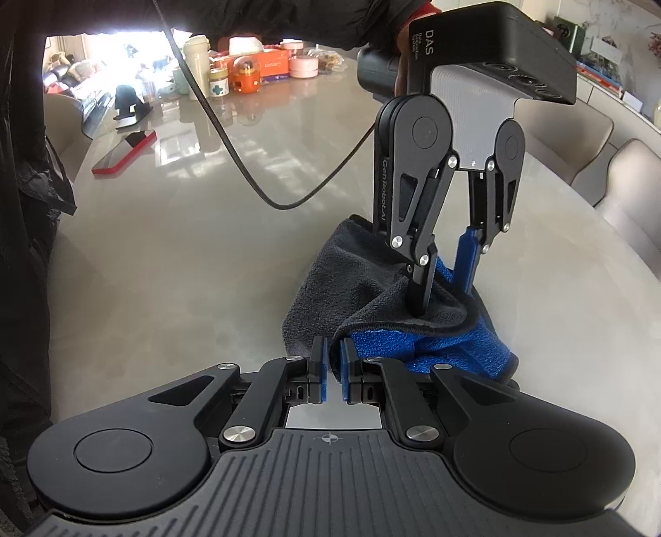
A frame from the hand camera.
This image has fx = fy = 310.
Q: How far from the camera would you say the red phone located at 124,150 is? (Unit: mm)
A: In this image, the depth of the red phone located at 124,150 is roughly 480 millimetres.
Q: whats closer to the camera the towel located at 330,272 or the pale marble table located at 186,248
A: Comparing the towel located at 330,272 with the pale marble table located at 186,248, the nearer to the camera is the towel.
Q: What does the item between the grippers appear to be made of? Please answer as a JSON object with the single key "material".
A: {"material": "fabric"}
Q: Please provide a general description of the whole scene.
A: Two dark mechanical grippers are positioned at a crumpled grey and blue cloth on a pale, glossy table, and a person in dark clothing is holding the upper one. Various containers and a red-edged object lie farther back on the table, and light-coloured chairs stand on the right.
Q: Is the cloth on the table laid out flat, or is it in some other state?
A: Crumpled and bunched up.
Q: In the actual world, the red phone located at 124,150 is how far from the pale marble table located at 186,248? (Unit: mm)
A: The real-world distance between the red phone located at 124,150 and the pale marble table located at 186,248 is approximately 355 millimetres.
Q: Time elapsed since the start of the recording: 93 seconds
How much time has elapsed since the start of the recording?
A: The elapsed time since the start of the recording is 93 seconds.
